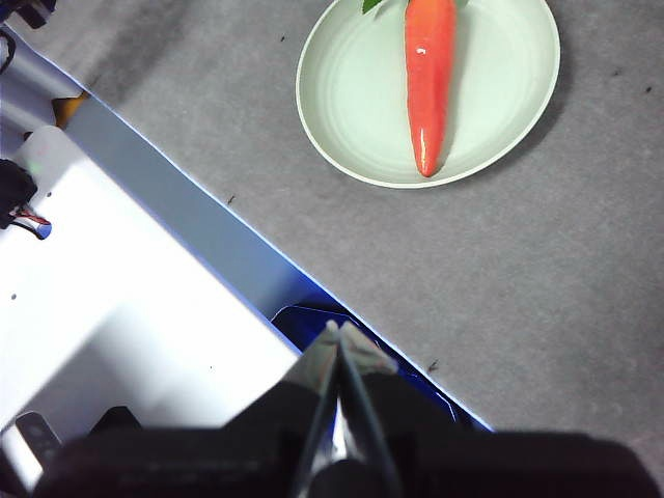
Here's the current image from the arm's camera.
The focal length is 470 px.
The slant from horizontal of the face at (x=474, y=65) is 3°.
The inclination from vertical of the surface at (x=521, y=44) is 62°.
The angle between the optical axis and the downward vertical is 22°.
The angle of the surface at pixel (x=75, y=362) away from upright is 90°.
